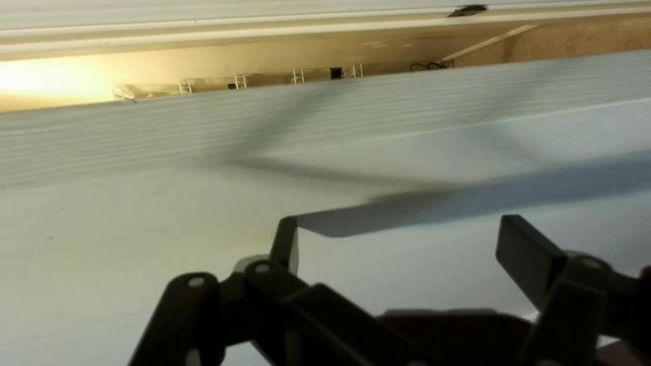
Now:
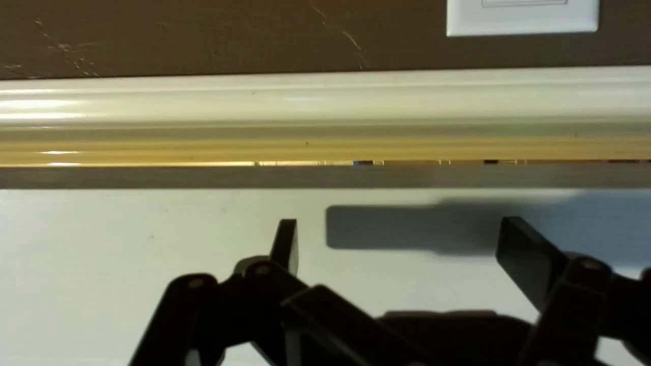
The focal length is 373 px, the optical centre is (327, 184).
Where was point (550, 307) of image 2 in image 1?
on the gripper
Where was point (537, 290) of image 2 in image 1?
on the gripper
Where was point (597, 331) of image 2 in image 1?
on the gripper
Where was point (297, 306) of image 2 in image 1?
on the gripper
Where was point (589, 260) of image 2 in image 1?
on the gripper
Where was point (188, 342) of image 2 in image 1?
on the gripper
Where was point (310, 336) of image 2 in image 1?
on the gripper
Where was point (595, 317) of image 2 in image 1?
on the gripper
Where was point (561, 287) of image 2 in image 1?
on the gripper
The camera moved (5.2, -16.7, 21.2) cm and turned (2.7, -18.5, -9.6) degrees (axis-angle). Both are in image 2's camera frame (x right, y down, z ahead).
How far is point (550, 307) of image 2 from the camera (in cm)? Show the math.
In image 1: it moves with the camera, so can't triangulate
Estimated depth ~ 8.9 cm
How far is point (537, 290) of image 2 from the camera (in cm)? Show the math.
In image 1: it moves with the camera, so can't triangulate
Estimated depth ~ 13.1 cm
